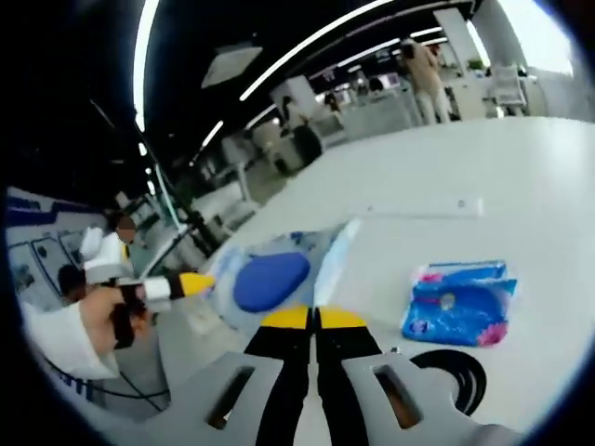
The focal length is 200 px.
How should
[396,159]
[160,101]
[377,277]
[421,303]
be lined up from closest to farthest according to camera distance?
[421,303], [377,277], [396,159], [160,101]

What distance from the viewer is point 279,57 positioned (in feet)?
9.792

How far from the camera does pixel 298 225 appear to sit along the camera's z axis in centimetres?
52.1

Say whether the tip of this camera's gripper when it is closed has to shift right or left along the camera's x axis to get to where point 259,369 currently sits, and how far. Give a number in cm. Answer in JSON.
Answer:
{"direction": "left", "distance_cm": 2.7}

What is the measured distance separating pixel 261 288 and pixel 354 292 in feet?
0.523

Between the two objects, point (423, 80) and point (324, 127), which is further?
point (324, 127)

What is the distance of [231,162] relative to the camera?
174.01 inches

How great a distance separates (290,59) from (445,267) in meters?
4.481

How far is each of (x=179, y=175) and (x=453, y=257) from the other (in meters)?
5.080

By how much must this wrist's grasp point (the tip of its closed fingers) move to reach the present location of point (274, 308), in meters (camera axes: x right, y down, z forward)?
(-0.038, 0.016, 0.015)

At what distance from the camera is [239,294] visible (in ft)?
0.570

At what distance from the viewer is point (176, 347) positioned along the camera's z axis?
0.316m

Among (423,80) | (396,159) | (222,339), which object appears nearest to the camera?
(222,339)

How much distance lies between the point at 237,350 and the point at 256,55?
3715 millimetres

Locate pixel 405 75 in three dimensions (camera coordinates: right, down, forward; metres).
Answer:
(1.224, -1.784, 1.787)

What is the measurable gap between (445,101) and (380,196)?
8.506 ft

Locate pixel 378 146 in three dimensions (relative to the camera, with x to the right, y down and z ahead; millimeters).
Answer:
(286, -290, 735)

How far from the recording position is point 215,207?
194.6 cm

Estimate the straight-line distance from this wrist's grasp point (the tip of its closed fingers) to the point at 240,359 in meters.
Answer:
0.083

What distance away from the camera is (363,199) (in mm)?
463

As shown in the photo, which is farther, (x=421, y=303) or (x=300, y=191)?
(x=300, y=191)

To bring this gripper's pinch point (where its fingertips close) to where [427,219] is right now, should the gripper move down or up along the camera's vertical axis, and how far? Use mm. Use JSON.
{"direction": "up", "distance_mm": 51}

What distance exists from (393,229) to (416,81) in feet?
8.034

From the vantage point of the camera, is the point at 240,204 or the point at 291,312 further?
the point at 240,204

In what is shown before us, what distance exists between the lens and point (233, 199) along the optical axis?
1.999 meters

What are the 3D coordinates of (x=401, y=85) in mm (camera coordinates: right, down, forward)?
(1453, -2080, 2340)

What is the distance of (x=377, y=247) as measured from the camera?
31.5 centimetres
